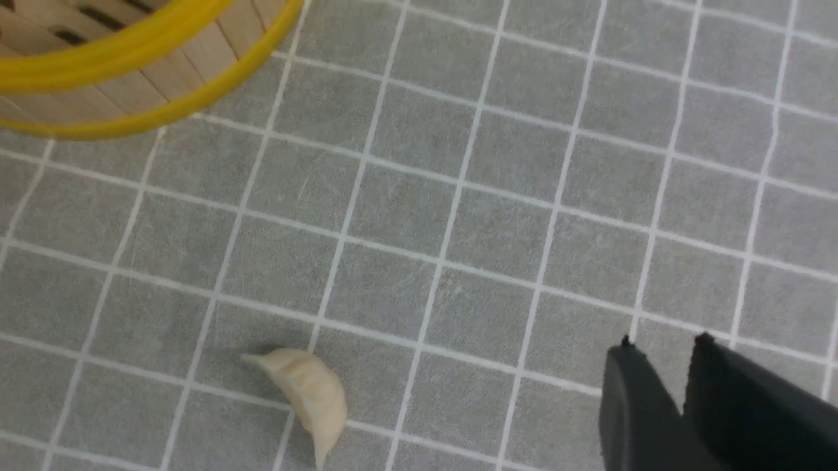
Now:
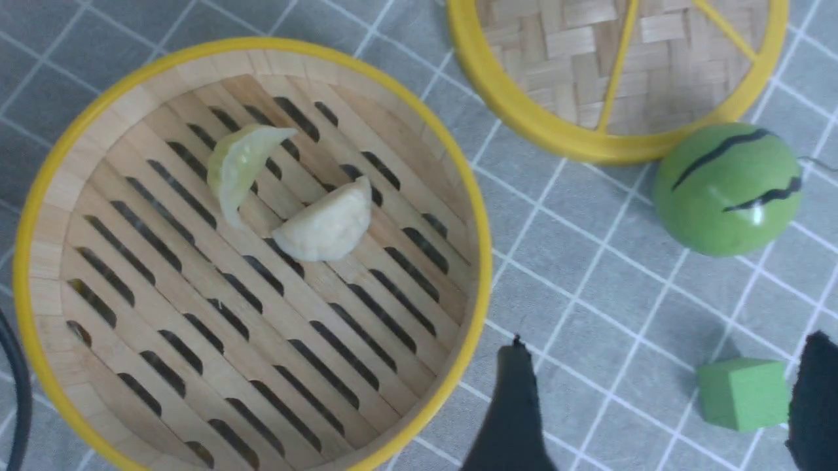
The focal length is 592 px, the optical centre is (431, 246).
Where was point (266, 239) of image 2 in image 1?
out of view
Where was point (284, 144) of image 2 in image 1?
out of view
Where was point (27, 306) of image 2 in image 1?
out of view
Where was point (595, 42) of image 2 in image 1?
out of view
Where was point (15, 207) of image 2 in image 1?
out of view
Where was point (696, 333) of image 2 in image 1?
out of view
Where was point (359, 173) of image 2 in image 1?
out of view
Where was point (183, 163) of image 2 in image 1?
out of view
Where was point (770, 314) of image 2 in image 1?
out of view
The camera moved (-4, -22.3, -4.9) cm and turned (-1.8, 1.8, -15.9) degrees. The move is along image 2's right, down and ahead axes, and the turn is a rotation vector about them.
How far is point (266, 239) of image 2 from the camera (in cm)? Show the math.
In image 1: out of view, so can't triangulate
Estimated depth ≈ 31.7 cm
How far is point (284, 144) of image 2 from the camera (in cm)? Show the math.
In image 1: out of view, so can't triangulate
Estimated depth ≈ 32.9 cm
